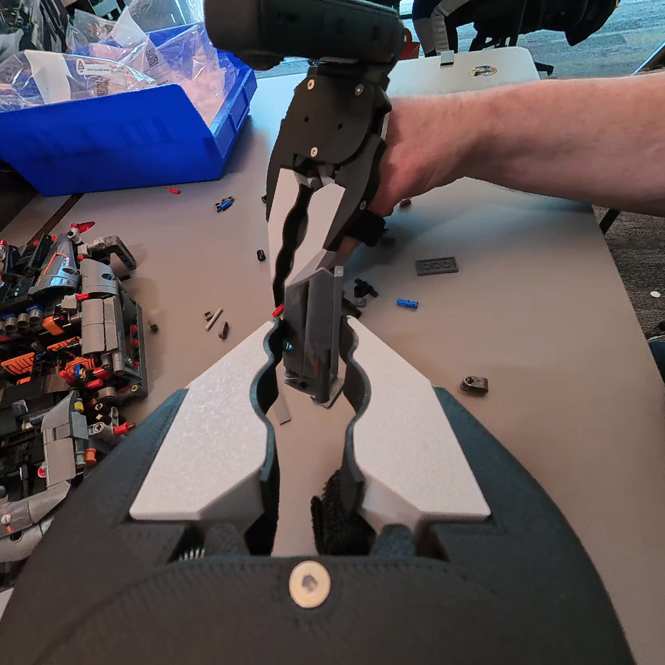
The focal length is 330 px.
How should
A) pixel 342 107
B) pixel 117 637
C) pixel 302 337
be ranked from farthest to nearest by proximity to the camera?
pixel 342 107
pixel 302 337
pixel 117 637

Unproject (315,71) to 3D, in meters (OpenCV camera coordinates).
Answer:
(-0.013, -0.168, 0.228)

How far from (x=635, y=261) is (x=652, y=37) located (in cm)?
202.7

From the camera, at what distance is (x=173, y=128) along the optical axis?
0.363 metres

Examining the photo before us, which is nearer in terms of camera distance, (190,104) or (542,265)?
(542,265)

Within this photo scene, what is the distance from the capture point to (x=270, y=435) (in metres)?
0.077

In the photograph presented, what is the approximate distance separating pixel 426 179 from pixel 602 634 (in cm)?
26.6

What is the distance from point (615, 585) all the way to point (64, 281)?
0.381 m

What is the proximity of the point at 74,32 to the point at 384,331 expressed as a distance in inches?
23.30

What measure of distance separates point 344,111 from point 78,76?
1.065ft

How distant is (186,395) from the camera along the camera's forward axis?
0.286 feet

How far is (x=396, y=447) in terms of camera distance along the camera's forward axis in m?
0.075

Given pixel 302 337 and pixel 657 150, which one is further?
pixel 657 150

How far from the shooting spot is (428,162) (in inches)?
9.88

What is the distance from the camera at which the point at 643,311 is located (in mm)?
1106

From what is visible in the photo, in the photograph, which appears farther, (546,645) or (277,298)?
(277,298)

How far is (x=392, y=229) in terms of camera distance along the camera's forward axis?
32.5 centimetres

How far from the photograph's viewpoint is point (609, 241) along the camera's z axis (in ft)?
4.246

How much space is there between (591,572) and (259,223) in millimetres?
360

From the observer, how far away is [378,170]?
0.729ft

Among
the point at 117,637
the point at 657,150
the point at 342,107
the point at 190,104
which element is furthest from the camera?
the point at 190,104

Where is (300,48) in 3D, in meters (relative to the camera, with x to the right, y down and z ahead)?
(-0.017, -0.138, 0.172)

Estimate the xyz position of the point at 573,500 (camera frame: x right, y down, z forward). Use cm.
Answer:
(12.5, 9.0, 17.7)
